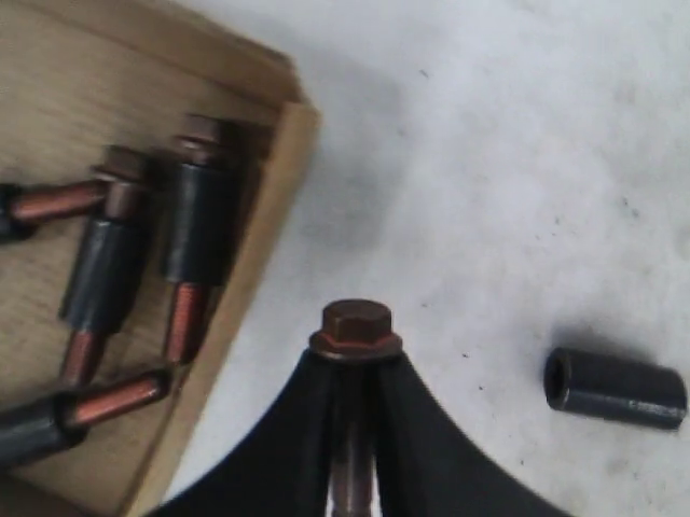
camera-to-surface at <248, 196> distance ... 16.1 cm.
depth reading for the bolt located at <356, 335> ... 11.3 cm.
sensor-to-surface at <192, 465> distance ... 17.5 cm.
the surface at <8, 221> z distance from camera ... 15.3 cm.
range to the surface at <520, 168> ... 15.7 cm.
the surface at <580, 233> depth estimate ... 15.9 cm.
